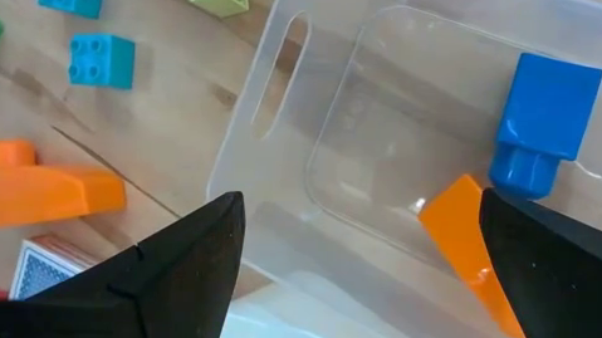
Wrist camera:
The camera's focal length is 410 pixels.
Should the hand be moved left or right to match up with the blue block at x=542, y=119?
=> Right
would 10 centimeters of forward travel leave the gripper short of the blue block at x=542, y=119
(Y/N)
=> N
